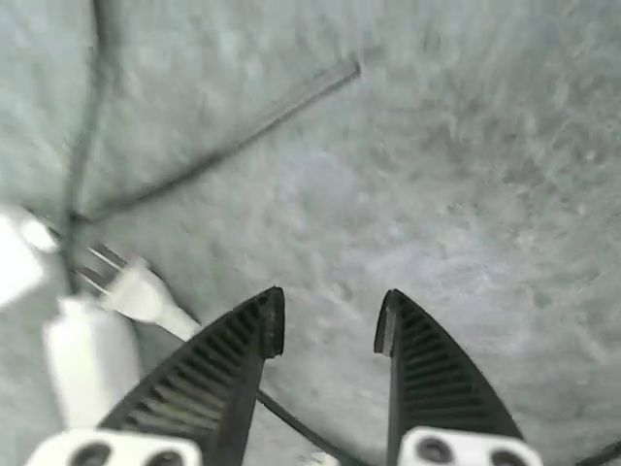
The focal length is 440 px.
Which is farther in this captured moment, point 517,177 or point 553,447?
point 553,447

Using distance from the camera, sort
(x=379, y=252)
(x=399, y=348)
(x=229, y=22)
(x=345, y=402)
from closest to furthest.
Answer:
(x=399, y=348), (x=229, y=22), (x=379, y=252), (x=345, y=402)

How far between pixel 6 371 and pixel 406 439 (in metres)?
0.206

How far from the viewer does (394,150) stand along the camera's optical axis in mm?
161

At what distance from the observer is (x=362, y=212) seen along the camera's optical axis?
6.69 inches

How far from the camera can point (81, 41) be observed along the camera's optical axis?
15.1 centimetres

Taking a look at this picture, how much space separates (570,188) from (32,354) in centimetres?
23.8

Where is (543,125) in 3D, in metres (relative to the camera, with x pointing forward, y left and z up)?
(0.157, -0.080, 0.038)

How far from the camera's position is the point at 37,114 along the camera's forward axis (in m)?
0.161

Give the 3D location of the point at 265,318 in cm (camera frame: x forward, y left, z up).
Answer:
(11.4, 1.4, -2.2)

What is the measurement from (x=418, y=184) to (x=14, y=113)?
0.499 ft

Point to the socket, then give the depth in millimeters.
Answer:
[82, 373], 166 millimeters

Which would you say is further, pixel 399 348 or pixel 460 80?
pixel 460 80

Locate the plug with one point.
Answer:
[147, 294]

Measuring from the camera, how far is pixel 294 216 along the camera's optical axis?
0.563ft

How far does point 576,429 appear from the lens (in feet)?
0.666

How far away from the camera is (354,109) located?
157 millimetres

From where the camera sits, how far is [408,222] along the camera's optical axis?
0.561 ft

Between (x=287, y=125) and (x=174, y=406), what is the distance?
10.8 centimetres
